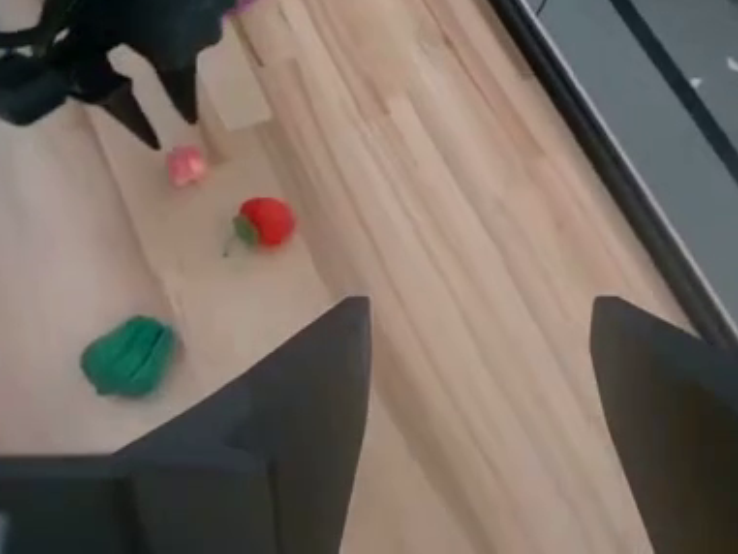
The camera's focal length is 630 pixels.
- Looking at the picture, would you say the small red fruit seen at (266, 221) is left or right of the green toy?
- Right
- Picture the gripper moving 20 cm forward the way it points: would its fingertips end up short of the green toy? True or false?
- True
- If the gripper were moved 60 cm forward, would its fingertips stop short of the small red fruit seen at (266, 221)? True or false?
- False
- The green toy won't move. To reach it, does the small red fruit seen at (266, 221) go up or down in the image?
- Down
